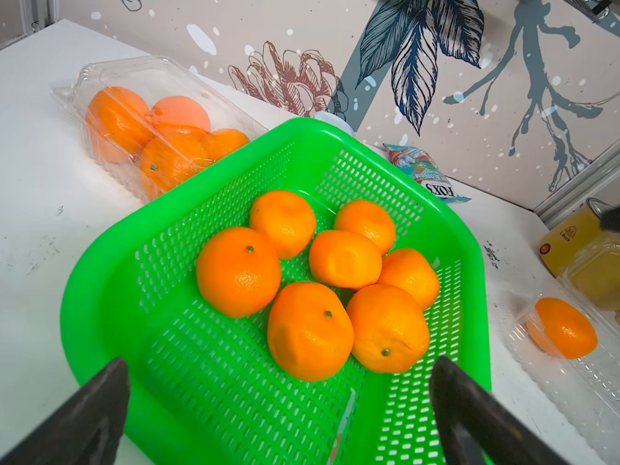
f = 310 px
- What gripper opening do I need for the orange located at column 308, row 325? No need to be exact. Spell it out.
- Seven centimetres
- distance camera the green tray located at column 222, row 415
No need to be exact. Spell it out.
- Twenty-three centimetres
